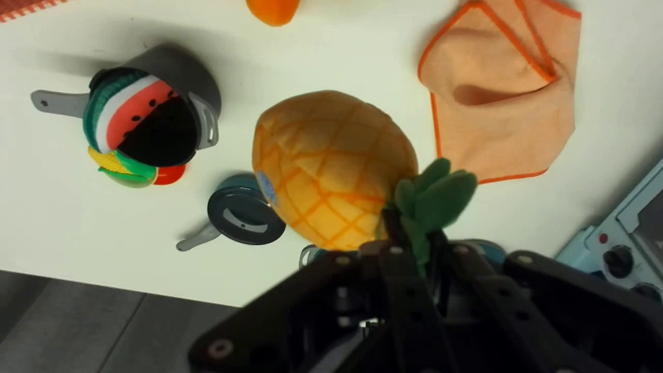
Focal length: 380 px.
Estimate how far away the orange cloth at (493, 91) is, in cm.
38.3
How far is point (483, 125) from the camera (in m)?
0.423
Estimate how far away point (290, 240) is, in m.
0.606
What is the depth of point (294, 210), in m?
0.182
